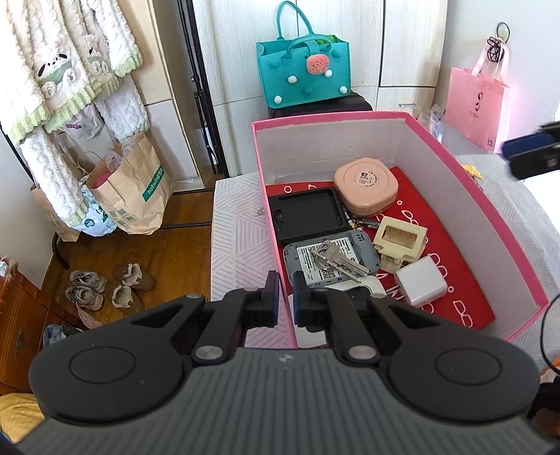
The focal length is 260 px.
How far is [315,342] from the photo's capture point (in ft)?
0.67

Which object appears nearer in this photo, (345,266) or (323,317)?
(323,317)

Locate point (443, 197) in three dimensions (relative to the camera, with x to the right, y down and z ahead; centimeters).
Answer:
(18.3, -2.2, 26.0)

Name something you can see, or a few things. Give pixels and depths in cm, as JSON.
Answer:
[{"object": "teal felt tote", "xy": [303, 77], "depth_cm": 73.0}, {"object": "brown paper bag", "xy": [140, 189], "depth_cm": 87.7}]

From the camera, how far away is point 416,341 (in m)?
0.06

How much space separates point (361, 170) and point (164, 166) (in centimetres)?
111.6

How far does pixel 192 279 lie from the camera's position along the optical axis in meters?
1.00

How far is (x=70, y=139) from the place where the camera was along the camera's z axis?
2.967 ft

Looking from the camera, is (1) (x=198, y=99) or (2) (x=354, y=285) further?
(1) (x=198, y=99)

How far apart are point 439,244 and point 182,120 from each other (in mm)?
1111

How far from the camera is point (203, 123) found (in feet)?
3.67

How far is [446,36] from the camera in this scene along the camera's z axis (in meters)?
0.81

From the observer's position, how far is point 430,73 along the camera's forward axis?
955 millimetres

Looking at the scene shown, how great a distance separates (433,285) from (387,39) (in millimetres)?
1030

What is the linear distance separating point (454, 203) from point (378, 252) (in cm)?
10.3

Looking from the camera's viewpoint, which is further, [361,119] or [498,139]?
[498,139]

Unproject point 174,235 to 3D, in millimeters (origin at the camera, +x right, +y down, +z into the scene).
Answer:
(-517, 86, 1158)

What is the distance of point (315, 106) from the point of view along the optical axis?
81.7cm
